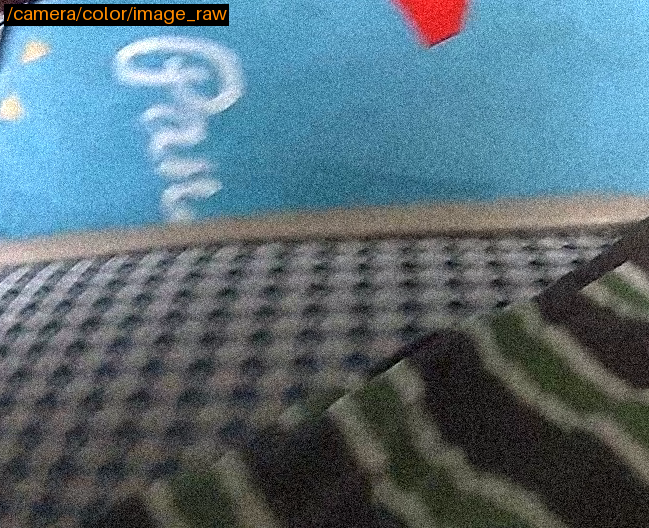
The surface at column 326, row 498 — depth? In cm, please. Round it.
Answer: 25 centimeters
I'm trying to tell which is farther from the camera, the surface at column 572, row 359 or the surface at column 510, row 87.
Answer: the surface at column 510, row 87
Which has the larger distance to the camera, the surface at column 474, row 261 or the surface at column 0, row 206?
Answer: the surface at column 0, row 206
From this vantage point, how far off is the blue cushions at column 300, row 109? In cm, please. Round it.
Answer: 46 centimeters
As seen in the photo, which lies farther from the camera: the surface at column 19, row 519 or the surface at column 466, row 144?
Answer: the surface at column 466, row 144
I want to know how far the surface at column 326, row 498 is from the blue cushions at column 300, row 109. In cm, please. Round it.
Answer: 28 centimeters
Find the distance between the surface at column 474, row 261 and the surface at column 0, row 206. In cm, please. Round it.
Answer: 33 centimeters
